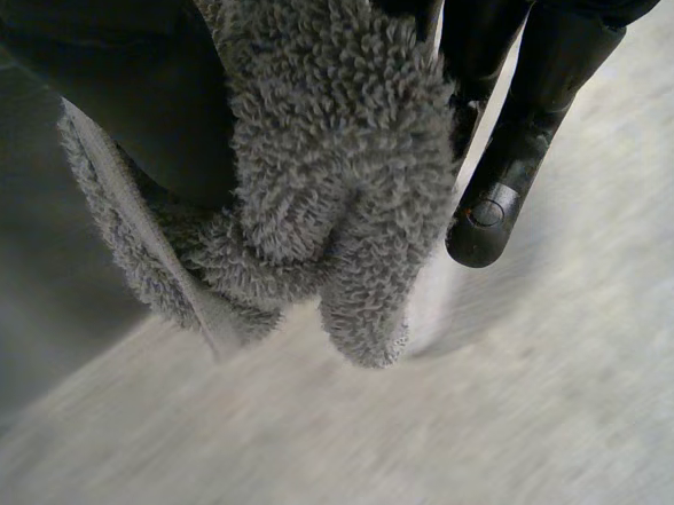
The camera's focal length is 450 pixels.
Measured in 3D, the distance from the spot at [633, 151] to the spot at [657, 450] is 425 millimetres.
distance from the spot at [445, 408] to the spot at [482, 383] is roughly 58 millimetres
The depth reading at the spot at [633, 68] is 727 millimetres.
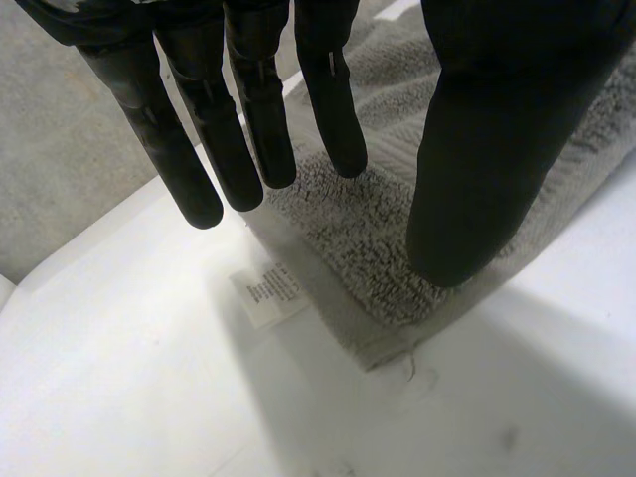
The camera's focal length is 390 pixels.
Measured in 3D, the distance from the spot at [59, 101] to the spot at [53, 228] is 178 millimetres.
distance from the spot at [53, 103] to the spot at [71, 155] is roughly 69 millimetres
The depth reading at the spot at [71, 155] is 544 millimetres.
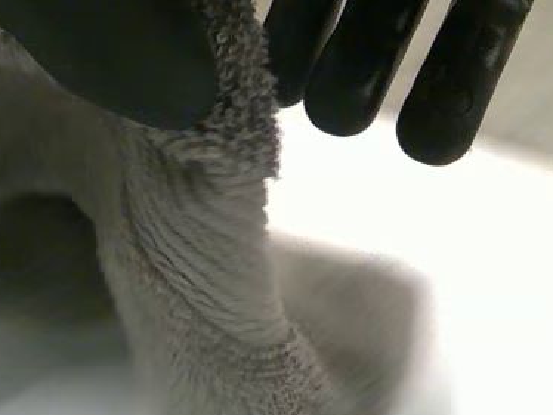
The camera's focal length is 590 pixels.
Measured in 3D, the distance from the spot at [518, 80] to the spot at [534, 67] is 20 millimetres.
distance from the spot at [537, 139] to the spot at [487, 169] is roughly 95 millimetres
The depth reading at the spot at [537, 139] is 608 millimetres.
